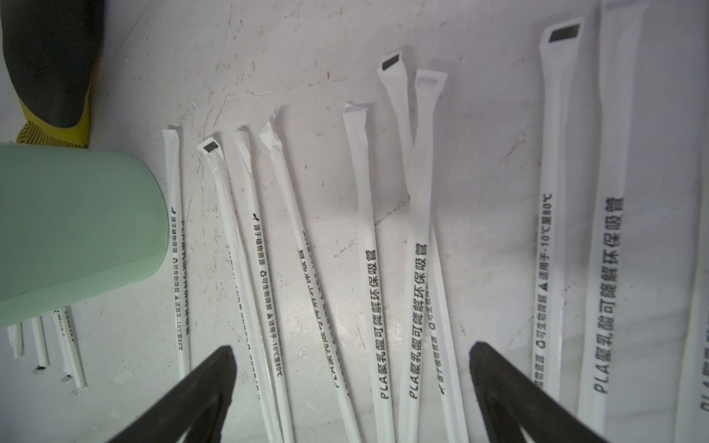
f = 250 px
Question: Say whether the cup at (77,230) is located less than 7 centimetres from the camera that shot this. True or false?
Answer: False.

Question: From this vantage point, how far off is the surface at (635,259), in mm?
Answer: About 116 millimetres.

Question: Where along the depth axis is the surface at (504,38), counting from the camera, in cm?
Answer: About 12.0 centimetres.

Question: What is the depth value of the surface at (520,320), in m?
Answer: About 0.134 metres.

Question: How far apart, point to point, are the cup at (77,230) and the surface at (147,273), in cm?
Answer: About 6.4 centimetres.

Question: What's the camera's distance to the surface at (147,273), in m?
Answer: About 0.202 metres.

